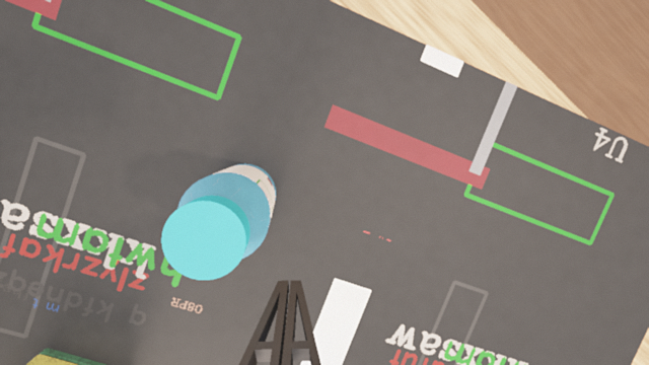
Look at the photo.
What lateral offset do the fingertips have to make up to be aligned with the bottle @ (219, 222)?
Left by 2.5 cm.
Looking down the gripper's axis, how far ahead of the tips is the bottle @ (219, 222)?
About 1.0 cm.
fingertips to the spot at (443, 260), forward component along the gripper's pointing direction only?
About 10.1 cm.
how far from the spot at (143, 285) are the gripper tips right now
About 16.5 cm.
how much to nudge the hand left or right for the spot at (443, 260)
Right by 10.9 cm.
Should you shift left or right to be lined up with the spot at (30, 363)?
Left.
